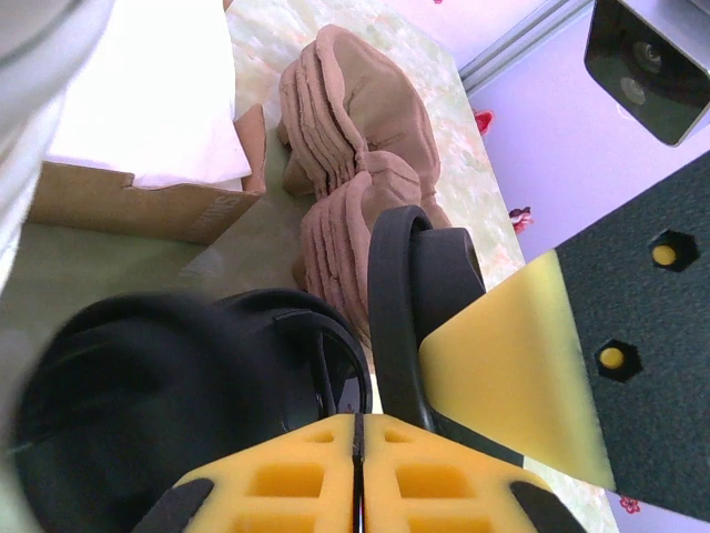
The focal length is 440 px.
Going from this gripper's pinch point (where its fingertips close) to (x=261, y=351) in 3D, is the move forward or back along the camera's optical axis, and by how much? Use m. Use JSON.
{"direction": "forward", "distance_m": 0.052}

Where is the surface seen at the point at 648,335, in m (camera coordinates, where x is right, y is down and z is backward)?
(0.044, 0.010, -0.064)

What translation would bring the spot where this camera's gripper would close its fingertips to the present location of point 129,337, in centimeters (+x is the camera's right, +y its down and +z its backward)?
(-7.2, -0.8, -4.0)

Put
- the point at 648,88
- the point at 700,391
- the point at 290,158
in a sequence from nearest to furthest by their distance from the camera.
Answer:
1. the point at 700,391
2. the point at 648,88
3. the point at 290,158

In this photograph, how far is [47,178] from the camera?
15.5 centimetres

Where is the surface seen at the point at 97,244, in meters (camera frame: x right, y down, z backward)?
(-0.120, -0.010, -0.201)

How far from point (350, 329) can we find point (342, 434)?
11.4cm

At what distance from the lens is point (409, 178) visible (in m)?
0.265

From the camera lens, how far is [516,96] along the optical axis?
0.657m

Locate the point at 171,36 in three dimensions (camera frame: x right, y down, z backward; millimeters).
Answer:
(-100, -126, -236)

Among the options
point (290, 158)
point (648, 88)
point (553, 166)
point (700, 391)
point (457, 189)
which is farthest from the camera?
point (553, 166)

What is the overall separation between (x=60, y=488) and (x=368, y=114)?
10.65 inches

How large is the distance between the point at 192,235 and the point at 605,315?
20.1 centimetres

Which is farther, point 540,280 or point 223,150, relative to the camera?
point 223,150

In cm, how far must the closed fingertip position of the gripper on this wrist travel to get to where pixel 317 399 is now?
7.3

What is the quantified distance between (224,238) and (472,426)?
0.654 feet

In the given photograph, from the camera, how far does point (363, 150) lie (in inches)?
9.62

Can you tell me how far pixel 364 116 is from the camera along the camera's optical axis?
0.311 m

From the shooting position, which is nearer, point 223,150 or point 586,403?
point 586,403

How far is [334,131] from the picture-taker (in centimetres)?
24.2

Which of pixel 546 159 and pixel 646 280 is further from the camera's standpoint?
pixel 546 159

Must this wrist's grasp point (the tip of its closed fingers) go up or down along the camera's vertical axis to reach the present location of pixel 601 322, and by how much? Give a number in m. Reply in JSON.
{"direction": "up", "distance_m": 0.021}

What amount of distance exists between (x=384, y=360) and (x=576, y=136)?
60.7 cm

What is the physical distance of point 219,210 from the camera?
20.6 centimetres

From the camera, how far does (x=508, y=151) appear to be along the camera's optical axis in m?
0.661

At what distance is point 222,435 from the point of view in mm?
131

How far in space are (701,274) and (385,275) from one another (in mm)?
64
